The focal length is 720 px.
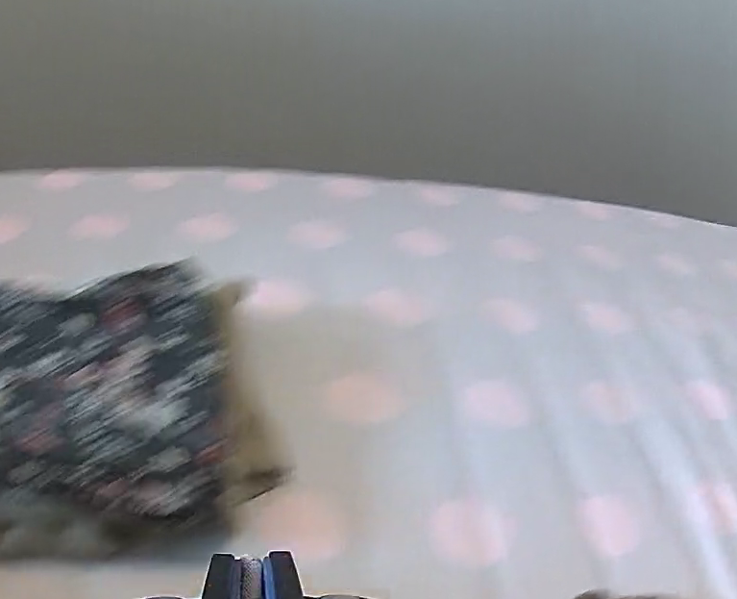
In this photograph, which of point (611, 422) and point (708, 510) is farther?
point (611, 422)

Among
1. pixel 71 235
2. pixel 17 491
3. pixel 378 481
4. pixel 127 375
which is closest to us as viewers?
pixel 17 491

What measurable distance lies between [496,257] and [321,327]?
12.99 inches

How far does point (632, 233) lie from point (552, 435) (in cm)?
59.5

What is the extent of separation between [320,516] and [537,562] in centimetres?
19.4

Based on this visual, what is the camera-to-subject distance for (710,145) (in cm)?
204.5

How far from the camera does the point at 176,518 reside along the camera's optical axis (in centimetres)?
49.0

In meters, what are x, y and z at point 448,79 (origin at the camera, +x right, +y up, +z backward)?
(0.224, 0.589, -1.850)

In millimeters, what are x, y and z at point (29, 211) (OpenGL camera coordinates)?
(-486, 141, -955)

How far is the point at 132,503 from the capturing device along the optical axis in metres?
0.46

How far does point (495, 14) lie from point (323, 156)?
2.001 feet

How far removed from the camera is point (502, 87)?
6.162 ft

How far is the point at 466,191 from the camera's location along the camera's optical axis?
3.902 feet

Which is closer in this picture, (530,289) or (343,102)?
(530,289)

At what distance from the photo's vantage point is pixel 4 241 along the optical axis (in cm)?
87.7

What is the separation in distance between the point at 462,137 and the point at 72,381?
5.201 ft

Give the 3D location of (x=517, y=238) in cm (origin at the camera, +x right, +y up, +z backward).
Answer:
(22.8, 9.5, -107.6)

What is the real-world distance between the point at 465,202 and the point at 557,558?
0.68 meters

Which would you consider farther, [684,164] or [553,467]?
[684,164]

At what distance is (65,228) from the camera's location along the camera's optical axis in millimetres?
923

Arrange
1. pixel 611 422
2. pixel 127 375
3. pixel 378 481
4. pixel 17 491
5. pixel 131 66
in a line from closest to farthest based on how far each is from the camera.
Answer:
pixel 17 491
pixel 127 375
pixel 378 481
pixel 611 422
pixel 131 66

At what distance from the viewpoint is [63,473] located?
1.469 ft

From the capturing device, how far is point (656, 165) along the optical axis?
2.06 meters
